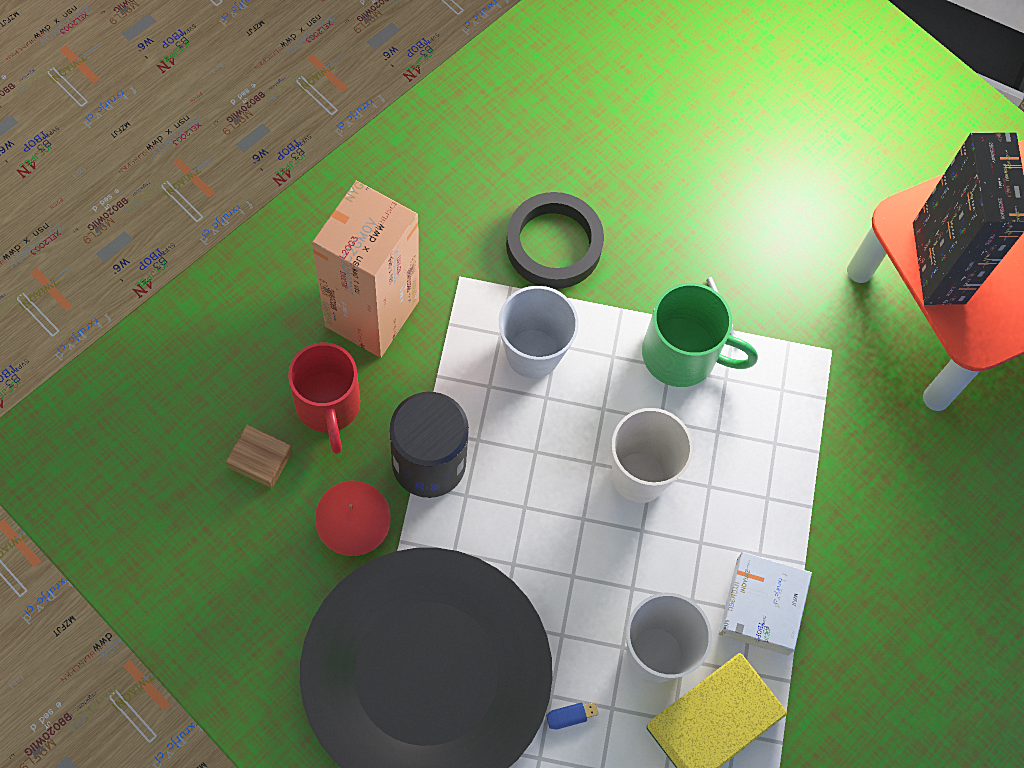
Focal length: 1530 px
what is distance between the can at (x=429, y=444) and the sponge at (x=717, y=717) about 0.37 metres
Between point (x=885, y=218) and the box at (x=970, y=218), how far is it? about 0.17 metres
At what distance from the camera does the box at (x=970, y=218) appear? about 1.36 metres
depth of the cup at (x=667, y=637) about 1.48 metres
